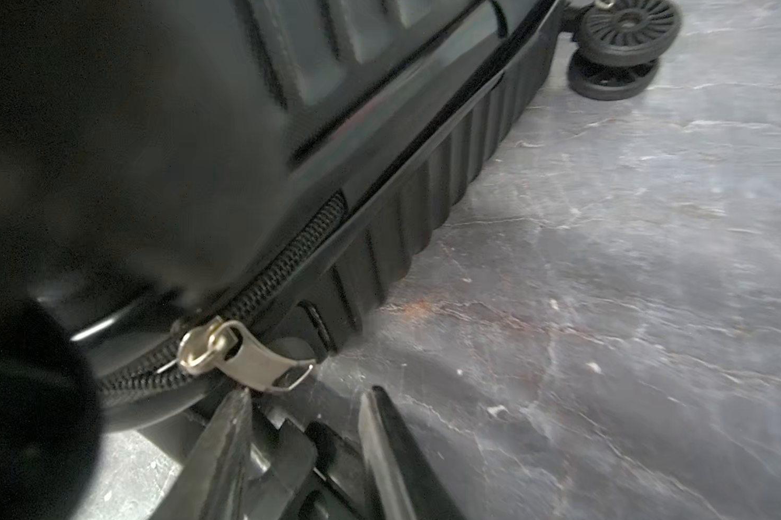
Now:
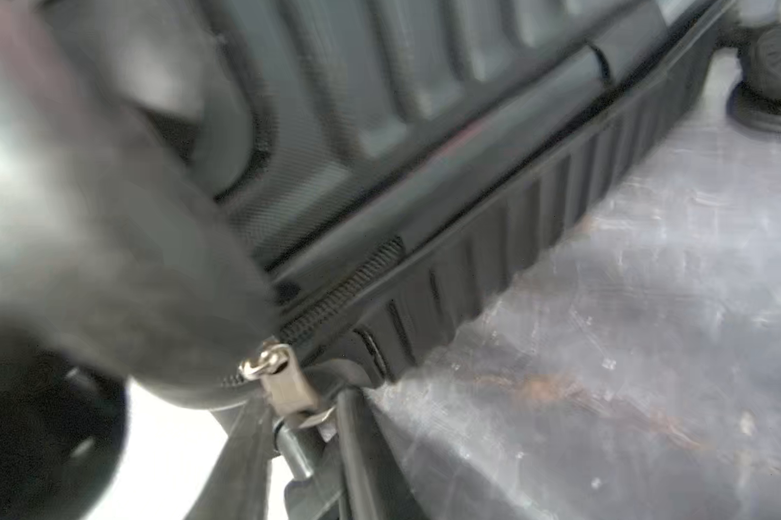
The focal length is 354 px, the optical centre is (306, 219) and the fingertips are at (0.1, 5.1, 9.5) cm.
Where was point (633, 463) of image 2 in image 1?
[484, 349]
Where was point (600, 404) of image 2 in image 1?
[461, 309]
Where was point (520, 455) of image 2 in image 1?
[404, 364]
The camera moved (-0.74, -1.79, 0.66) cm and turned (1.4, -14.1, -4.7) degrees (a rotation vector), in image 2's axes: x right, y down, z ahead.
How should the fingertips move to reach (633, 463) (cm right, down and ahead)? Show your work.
Same point in image 1: (484, 349)
Lens distortion: small, but non-square pixels can throw off triangulation
Estimated depth ≈ 14.0 cm
Right of the camera ≈ 13.0 cm
Down from the camera ≈ 9.0 cm
Offset = (right, down, depth) − fingertips = (13.0, 9.0, 14.0) − (0.1, 5.1, 9.5) = (12.9, 3.9, 4.5) cm
Between the fingers? no
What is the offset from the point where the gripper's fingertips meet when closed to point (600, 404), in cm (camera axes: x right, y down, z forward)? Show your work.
Same point in image 1: (461, 309)
Lens distortion: small, but non-square pixels can throw off triangulation
Estimated depth ≈ 15.6 cm
Right of the camera ≈ 13.0 cm
Down from the camera ≈ 7.6 cm
Offset = (right, down, depth) − fingertips = (13.0, 7.6, 15.6) − (0.1, 5.1, 9.5) = (12.9, 2.5, 6.1) cm
Between the fingers? no
